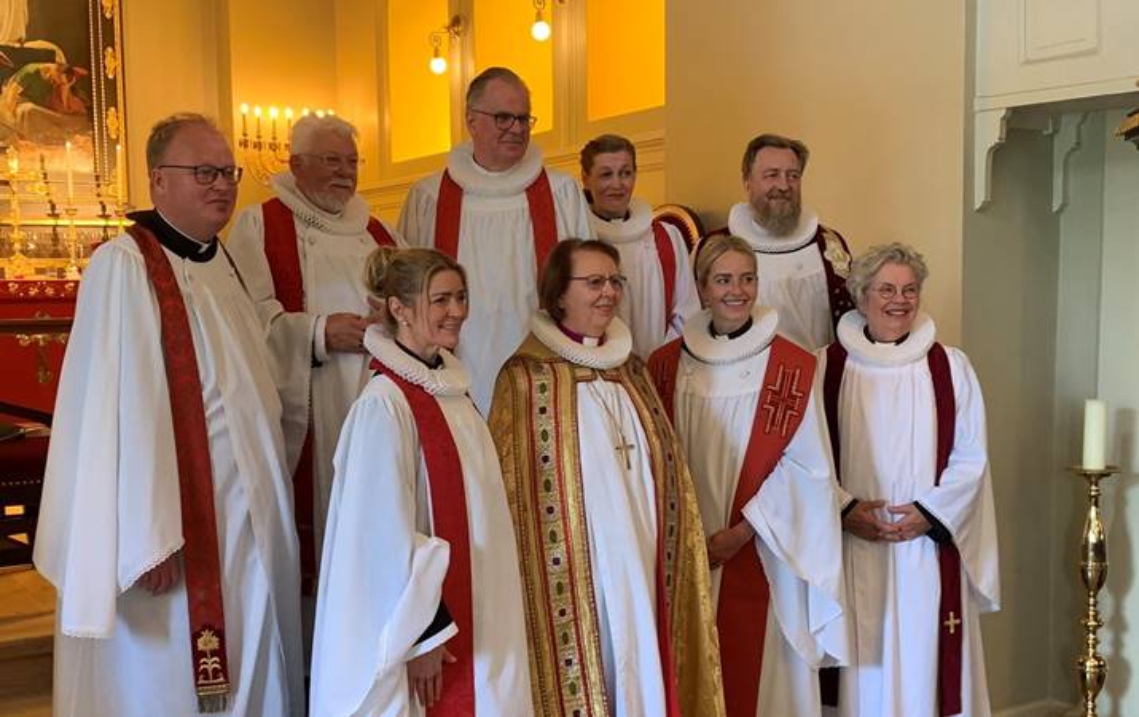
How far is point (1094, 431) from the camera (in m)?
3.74
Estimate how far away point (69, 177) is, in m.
7.27
